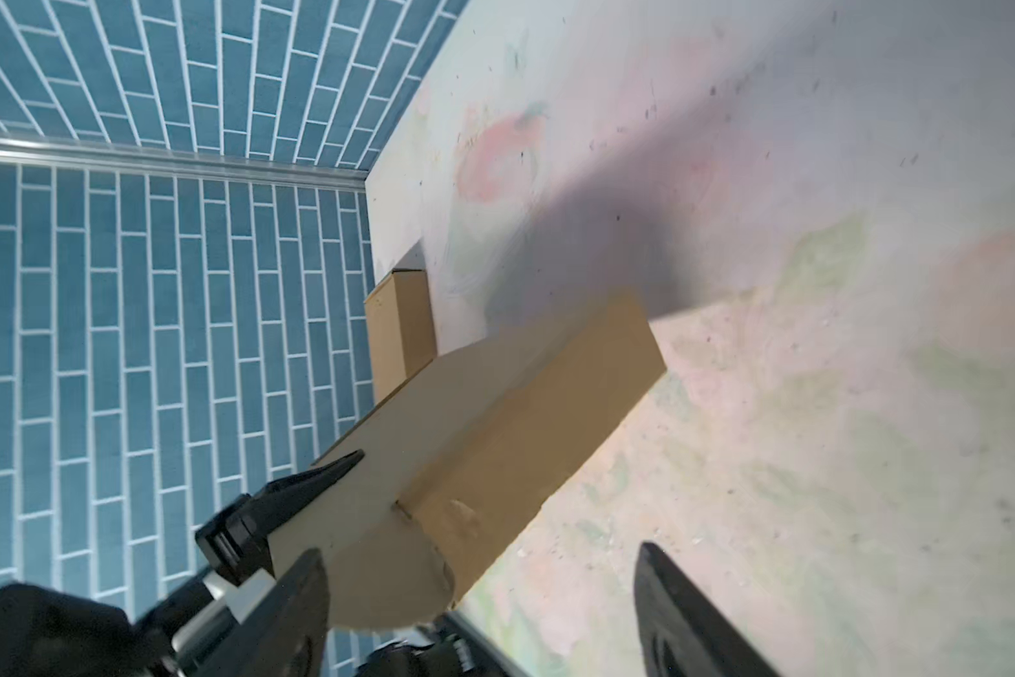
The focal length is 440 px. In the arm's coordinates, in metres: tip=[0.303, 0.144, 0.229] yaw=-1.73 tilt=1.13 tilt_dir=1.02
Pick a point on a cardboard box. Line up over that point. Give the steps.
Cardboard box: pixel (473, 441)
Where the gripper would land: (910, 412)
Error right in the image ≈ -0.075 m
Error up in the image ≈ -0.006 m
Image right, in the arm's axes = (cos(yaw), sin(yaw)) = (cos(-1.73), sin(-1.73)) = (-0.159, -0.987)
Image up, in the arm's axes = (-sin(yaw), cos(yaw)) = (0.987, -0.159)
Move = error right × image right + error up × image up = -0.075 × (-0.159, -0.987) + (-0.006) × (0.987, -0.159) = (0.006, 0.075) m
New position = tip + move = (0.303, 0.144) + (0.006, 0.075) = (0.309, 0.219) m
Distance to move = √(0.006² + 0.075²) = 0.075 m
Lined up before moving (within 0.02 m)? 0.075 ≥ 0.02, so no
